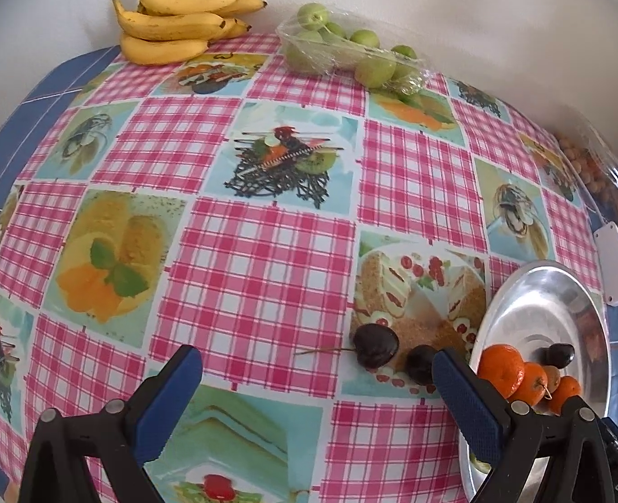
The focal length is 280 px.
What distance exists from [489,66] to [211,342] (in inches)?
20.53

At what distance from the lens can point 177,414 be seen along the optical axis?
76 mm

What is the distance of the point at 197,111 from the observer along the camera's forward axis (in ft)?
0.790

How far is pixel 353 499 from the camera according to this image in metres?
0.123

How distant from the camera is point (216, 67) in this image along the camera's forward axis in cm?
28.3

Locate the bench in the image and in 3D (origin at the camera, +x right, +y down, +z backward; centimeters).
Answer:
(256, 273), at (-3.5, 1.5, -18.2)

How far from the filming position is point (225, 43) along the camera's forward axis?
0.318m

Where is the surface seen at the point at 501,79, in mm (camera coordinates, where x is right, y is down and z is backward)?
(317, -293, -312)

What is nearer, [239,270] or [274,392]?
[274,392]

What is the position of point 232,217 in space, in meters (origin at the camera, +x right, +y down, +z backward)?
(-0.056, -0.025, -0.197)

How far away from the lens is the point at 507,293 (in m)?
0.161

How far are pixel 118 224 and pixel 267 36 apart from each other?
1.156 ft

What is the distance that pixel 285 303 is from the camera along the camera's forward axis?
17.6 cm

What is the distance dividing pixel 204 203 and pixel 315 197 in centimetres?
8.6

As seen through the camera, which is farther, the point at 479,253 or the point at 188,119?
the point at 188,119

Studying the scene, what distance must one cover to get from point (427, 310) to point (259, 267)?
12.2 centimetres

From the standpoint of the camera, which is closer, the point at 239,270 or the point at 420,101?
the point at 239,270

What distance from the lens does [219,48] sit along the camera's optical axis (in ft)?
1.014
